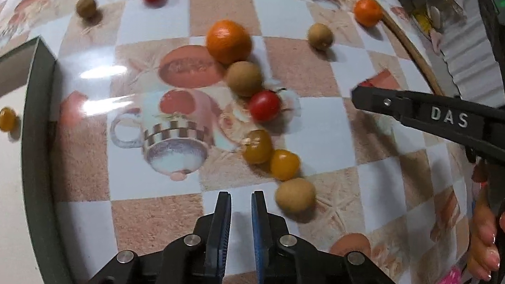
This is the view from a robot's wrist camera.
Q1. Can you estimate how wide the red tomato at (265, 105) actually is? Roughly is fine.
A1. Around 1 inch, I'd say.

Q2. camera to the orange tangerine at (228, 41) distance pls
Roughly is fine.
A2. The orange tangerine at (228, 41) sits about 6 inches away.

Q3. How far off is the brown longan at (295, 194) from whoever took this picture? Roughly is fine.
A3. The brown longan at (295, 194) sits about 5 inches away.

